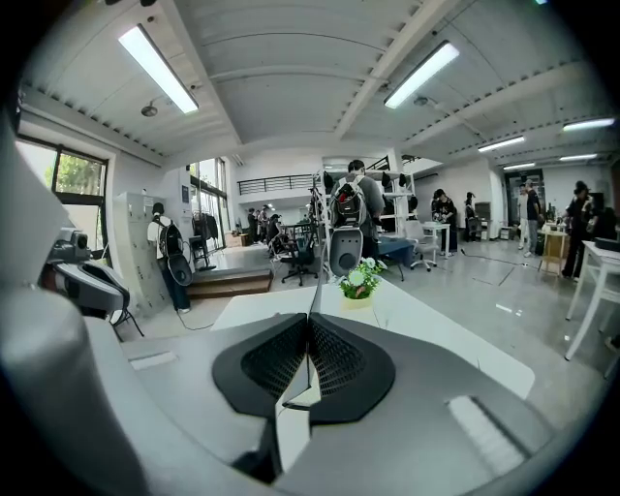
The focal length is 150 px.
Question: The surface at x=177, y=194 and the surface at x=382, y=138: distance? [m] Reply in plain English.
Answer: The straight-line distance between the surface at x=177, y=194 and the surface at x=382, y=138 is 5.18 m.

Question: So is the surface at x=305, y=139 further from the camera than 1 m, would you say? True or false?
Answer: True.

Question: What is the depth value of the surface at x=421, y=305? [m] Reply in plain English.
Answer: The image puts the surface at x=421, y=305 at a depth of 0.38 m.

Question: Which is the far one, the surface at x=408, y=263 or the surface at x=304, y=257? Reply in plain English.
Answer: In this photo, of the surface at x=408, y=263 and the surface at x=304, y=257, the more distant one is the surface at x=304, y=257.

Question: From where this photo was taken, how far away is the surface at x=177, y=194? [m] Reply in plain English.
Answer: Seen from the camera, the surface at x=177, y=194 lies at a depth of 2.81 m.

